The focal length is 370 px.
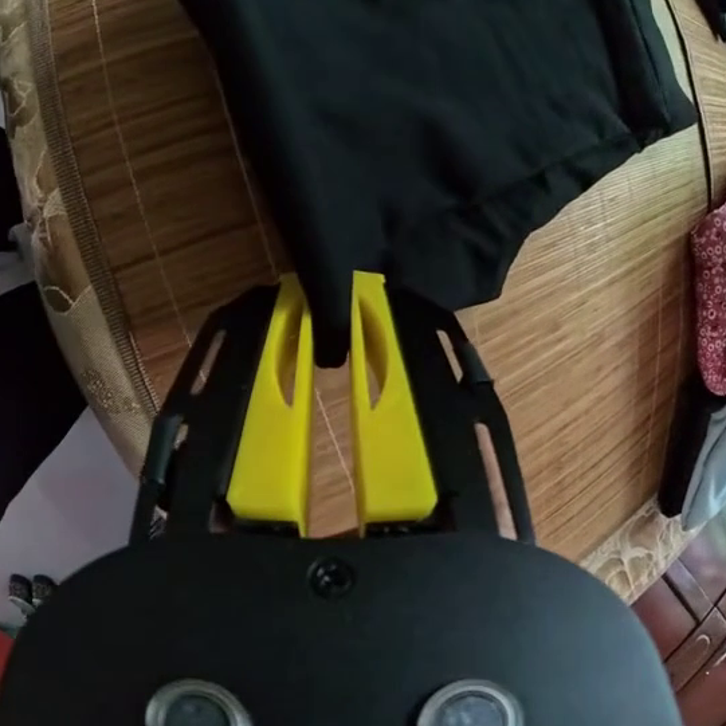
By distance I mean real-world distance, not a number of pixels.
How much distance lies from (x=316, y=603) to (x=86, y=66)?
24.1 cm

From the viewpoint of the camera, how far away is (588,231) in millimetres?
272

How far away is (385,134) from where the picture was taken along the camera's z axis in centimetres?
17.7

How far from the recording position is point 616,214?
279 millimetres

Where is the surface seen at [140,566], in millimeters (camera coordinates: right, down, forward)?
(-33, 33, 48)

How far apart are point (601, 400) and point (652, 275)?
143mm

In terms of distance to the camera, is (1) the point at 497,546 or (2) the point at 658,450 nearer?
(1) the point at 497,546

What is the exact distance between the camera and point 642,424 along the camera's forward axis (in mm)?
415

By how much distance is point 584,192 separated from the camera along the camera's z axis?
0.26 metres

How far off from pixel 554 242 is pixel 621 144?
0.369 ft

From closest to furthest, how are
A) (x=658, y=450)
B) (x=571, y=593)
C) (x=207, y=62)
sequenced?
(x=571, y=593) < (x=207, y=62) < (x=658, y=450)

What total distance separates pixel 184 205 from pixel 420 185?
5.16 inches

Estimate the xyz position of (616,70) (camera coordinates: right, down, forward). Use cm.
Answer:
(22.2, -22.9, 20.7)

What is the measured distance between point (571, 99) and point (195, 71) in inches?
10.06

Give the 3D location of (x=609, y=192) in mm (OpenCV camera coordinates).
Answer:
(223, -139, 268)

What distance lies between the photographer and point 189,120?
15.3 centimetres

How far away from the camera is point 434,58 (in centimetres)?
16.9

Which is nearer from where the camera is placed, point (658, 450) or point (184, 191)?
point (184, 191)

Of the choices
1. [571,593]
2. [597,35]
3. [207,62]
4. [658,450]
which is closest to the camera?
[571,593]

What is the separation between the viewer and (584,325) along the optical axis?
0.30 m

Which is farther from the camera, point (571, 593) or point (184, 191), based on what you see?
point (184, 191)

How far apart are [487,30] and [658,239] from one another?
11.33 inches

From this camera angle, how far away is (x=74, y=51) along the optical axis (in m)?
0.11
